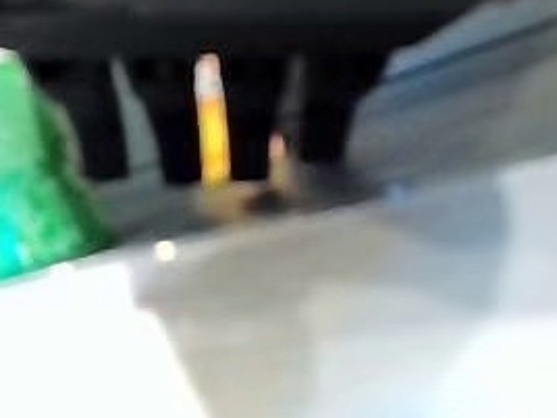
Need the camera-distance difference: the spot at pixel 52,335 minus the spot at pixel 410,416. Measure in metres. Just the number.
0.036
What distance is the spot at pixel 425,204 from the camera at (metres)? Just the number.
0.081
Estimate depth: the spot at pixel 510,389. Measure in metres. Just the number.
0.071
